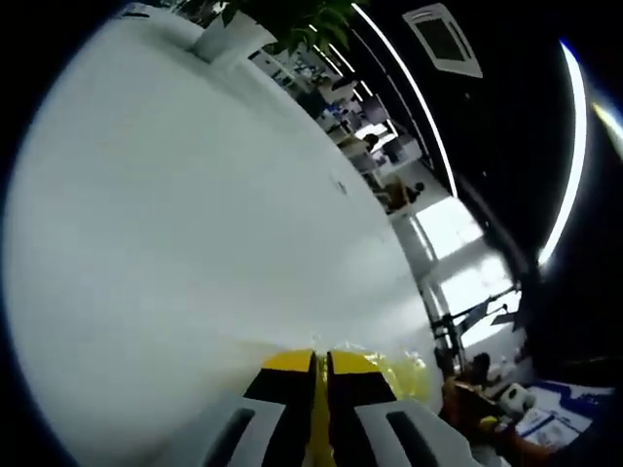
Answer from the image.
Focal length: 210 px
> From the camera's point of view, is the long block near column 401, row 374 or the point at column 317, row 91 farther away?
The point at column 317, row 91.
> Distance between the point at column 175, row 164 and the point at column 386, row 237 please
Approx. 73 cm.
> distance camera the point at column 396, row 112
Approx. 498 cm.
